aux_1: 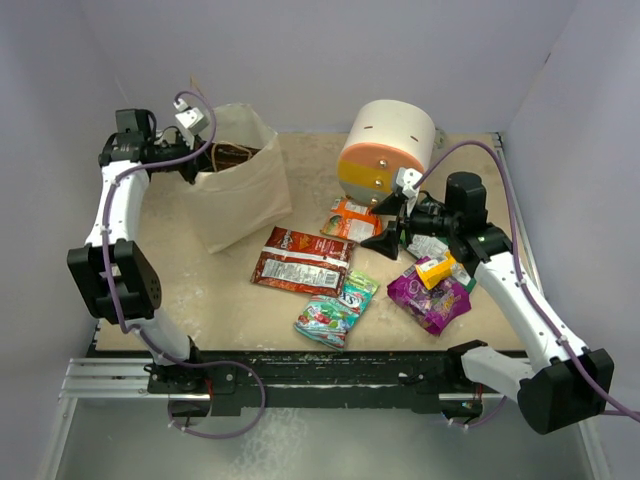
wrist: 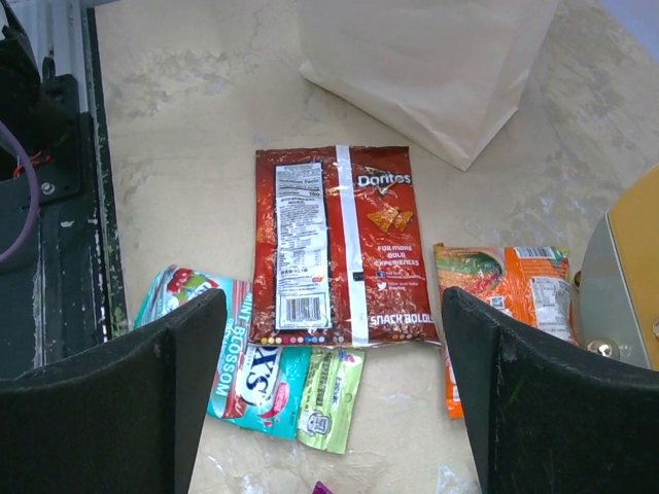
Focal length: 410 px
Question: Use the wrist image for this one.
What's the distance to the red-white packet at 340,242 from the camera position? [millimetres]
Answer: 412mm

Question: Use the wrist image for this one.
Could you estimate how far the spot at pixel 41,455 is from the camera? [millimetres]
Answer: 60mm

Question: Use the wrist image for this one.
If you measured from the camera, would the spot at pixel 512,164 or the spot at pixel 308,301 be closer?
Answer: the spot at pixel 308,301

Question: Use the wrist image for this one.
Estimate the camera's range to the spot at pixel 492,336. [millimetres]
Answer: 102mm

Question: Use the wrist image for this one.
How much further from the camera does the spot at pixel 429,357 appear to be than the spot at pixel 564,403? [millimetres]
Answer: 311mm

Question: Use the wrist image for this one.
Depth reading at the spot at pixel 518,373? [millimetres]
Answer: 88mm

